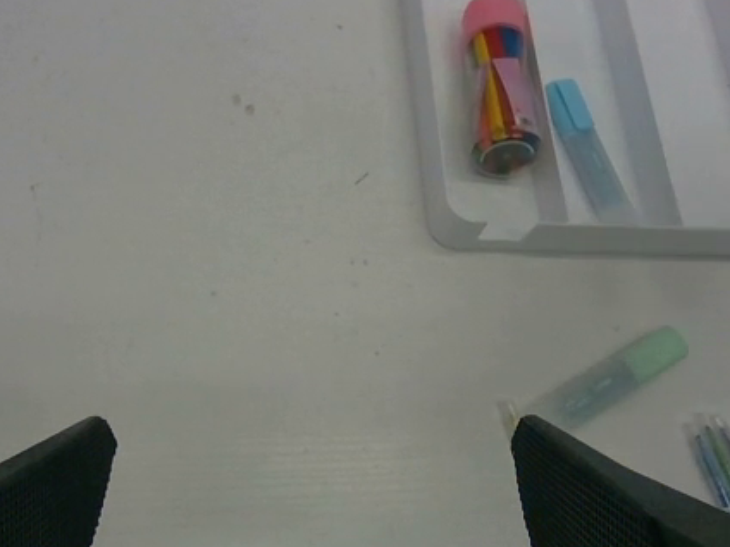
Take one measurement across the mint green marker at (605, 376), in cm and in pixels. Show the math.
Physical size: about 2.6 cm
Edge pixels: (597, 363), (619, 400)
Size in pixels = sqrt((619 - 597)^2 + (400 - 363)^2) = 43 px
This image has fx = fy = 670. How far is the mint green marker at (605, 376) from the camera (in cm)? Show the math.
Depth = focal length * physical size / size in pixels = 670 * 2.6 / 43 = 40.5 cm
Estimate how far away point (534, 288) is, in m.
0.428
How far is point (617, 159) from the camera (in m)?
0.471
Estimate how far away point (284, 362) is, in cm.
38.3
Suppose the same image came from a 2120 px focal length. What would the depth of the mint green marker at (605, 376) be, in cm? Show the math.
Depth = focal length * physical size / size in pixels = 2120 * 2.6 / 43 = 128.2 cm
